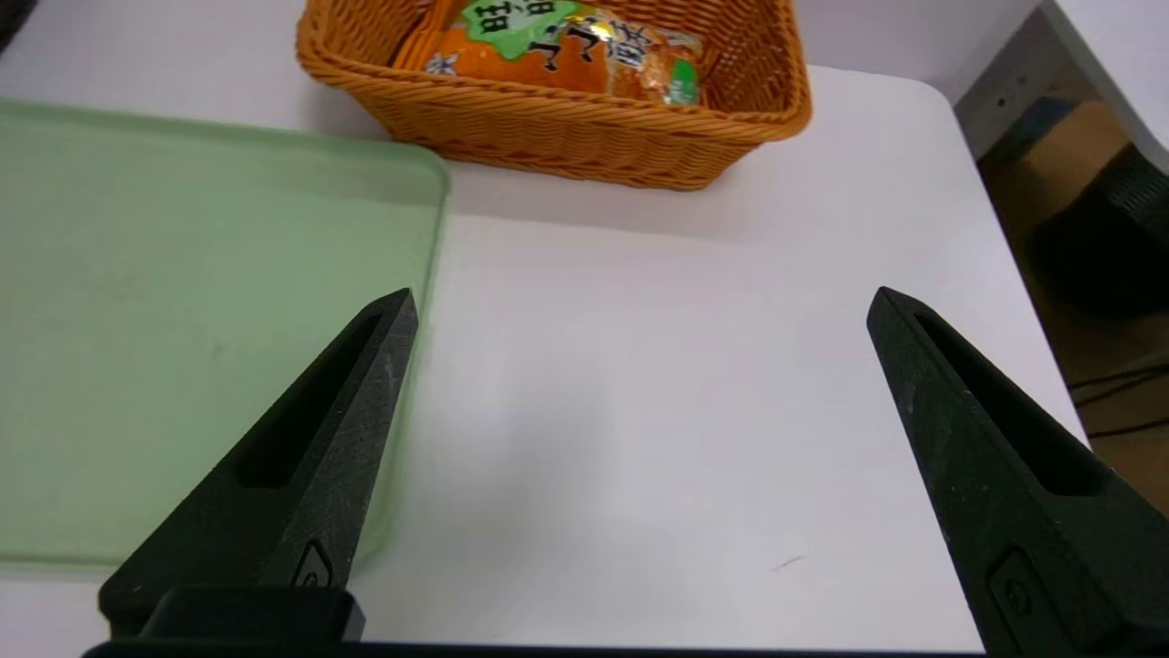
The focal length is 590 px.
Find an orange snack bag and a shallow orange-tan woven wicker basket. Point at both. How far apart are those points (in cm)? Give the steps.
Orange snack bag: at (562, 44), depth ~ 37.6 cm
Shallow orange-tan woven wicker basket: at (509, 124), depth ~ 35.2 cm
Gap in the image plane ~ 6.7 cm
Depth gap = 37.6 - 35.2 = 2.4 cm
Total distance = sqrt(gap in the image plane**2 + depth gap**2) = sqrt(6.7**2 + 2.4**2) = 7.1 cm
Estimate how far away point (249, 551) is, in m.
0.06
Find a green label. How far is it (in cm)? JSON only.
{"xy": [683, 80], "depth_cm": 38.1}
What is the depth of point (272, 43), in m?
0.44
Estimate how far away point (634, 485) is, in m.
0.31
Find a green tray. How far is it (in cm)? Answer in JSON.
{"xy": [205, 238], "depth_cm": 34.9}
